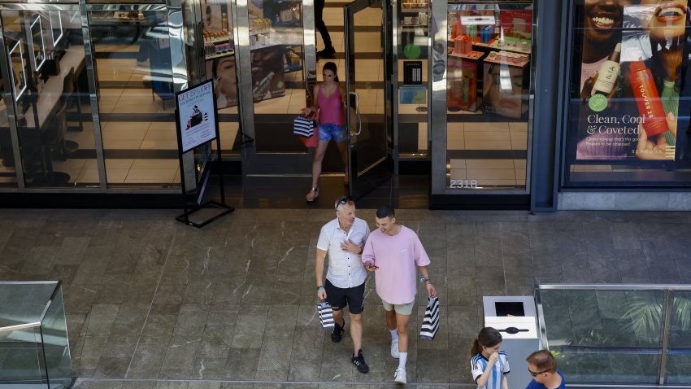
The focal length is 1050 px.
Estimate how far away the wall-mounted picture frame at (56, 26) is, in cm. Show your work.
Endpoints: (51, 11), (56, 46)
Real size: about 36.8 cm
Size in pixels = sqrt((56 - 51)^2 + (46 - 11)^2) = 35 px
Distance from the camera = focal length * real size / size in pixels = 1050 * 36.8 / 35 = 1104.0 cm
